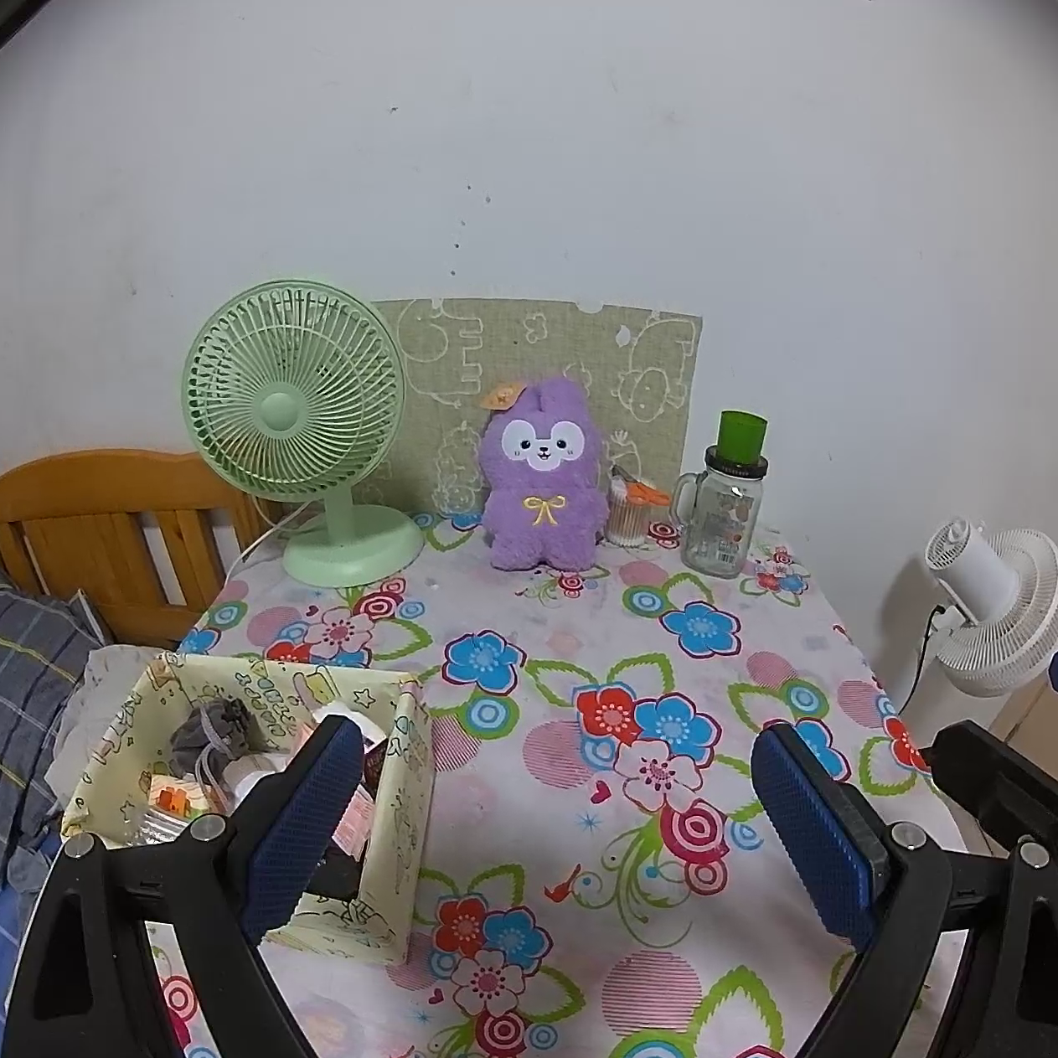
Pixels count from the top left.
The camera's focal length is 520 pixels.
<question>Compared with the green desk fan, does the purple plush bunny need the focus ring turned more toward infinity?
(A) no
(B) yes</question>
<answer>(B) yes</answer>
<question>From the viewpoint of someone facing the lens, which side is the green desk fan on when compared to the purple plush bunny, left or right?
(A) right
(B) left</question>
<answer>(A) right</answer>
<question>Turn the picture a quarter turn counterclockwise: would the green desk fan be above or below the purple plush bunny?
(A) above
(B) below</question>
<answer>(B) below</answer>
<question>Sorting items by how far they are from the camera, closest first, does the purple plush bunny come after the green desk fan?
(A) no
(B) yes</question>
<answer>(B) yes</answer>
